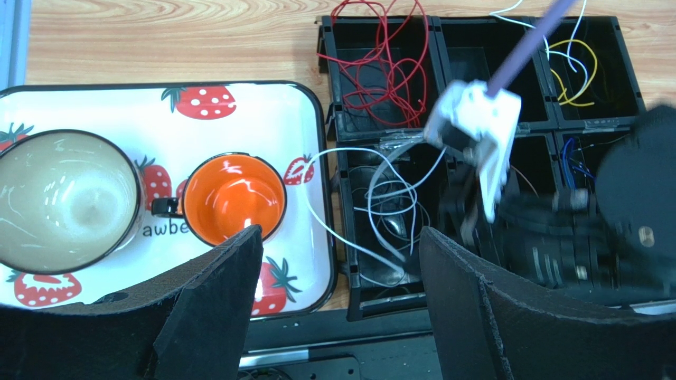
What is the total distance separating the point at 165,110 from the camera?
0.389 metres

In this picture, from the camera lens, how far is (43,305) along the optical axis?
1.116ft

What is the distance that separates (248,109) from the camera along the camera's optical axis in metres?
0.403

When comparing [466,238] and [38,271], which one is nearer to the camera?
[466,238]

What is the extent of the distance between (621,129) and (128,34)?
58.1cm

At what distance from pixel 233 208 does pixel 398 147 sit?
186 mm

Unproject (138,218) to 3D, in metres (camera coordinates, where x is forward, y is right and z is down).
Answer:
(0.311, -0.186, 0.023)

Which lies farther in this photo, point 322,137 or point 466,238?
point 322,137

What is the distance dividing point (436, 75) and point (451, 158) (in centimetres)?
8.8

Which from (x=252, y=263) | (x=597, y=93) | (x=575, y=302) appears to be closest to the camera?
(x=575, y=302)

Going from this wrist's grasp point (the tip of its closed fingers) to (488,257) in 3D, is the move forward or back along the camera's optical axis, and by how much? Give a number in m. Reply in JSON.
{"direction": "forward", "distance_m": 0.068}

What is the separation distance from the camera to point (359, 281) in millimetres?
316

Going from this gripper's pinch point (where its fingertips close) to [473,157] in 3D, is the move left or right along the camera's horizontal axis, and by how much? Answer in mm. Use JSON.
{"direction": "right", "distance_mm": 78}

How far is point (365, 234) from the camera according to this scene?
398 mm

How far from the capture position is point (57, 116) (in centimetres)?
36.7

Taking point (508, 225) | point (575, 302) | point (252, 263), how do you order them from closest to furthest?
point (575, 302)
point (252, 263)
point (508, 225)

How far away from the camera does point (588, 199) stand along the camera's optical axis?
20.4cm

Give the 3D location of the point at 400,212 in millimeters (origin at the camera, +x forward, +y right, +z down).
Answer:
(410, 69, 24)

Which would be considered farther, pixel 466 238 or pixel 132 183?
pixel 132 183

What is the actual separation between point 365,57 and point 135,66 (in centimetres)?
27.5

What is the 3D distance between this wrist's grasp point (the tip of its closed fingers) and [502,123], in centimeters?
11.2

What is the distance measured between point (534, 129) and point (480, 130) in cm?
21.9

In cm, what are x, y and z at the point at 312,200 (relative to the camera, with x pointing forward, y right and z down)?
(39.4, -3.5, 0.9)

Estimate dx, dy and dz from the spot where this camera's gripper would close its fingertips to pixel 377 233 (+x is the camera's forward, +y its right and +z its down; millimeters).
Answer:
(240, 40, 27)

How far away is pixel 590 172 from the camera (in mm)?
451

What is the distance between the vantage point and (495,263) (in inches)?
8.53

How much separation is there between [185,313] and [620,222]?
0.159 metres
